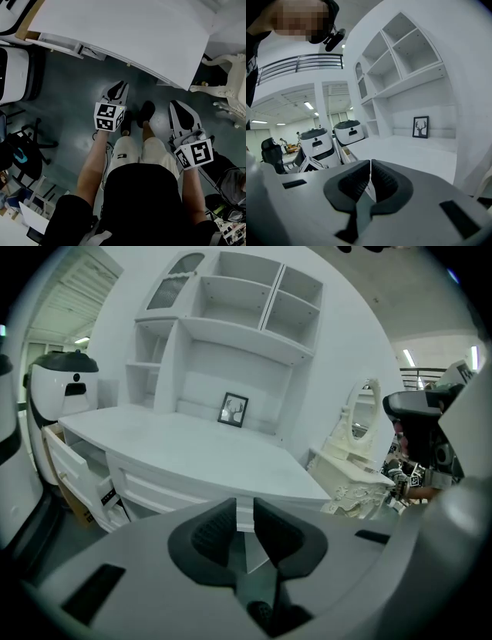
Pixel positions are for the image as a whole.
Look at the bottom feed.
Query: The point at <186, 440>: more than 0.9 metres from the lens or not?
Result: Nope.
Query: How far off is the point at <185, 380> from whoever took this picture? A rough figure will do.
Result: Around 68 centimetres.
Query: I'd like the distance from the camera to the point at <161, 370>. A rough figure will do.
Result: Around 44 centimetres.
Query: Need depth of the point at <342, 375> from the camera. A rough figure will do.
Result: Around 74 centimetres.
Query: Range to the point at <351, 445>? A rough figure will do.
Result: Around 91 centimetres.
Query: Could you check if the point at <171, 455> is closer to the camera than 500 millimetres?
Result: Yep.
